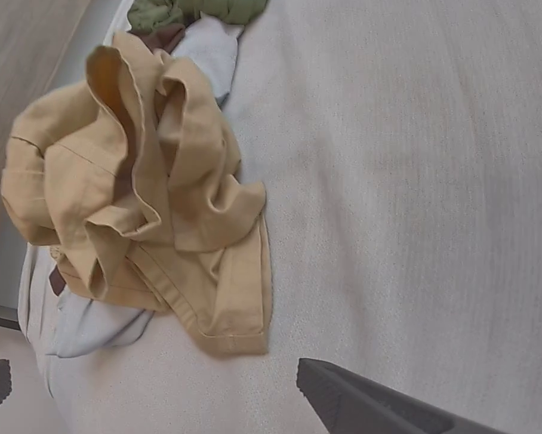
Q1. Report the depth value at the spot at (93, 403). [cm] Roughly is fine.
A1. approx. 26 centimeters

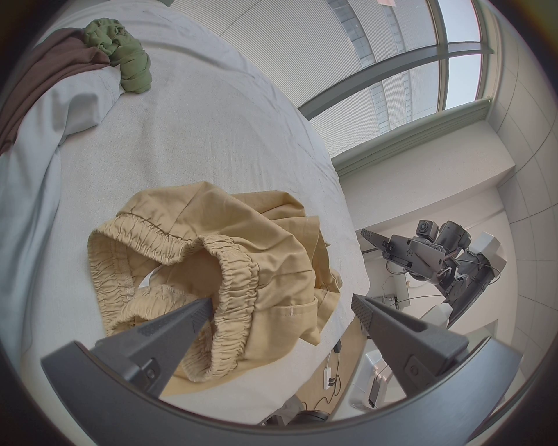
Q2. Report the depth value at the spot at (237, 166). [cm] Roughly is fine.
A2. approx. 27 centimeters

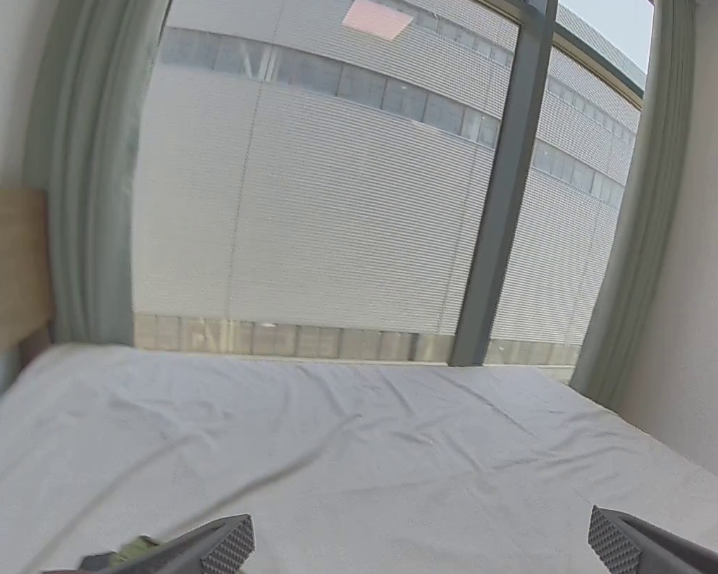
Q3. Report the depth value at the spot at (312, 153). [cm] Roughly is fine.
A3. approx. 128 centimeters

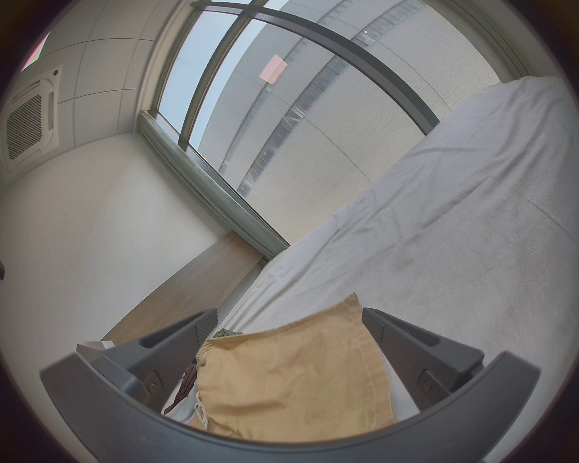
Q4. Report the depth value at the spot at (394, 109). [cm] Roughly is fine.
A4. approx. 66 centimeters

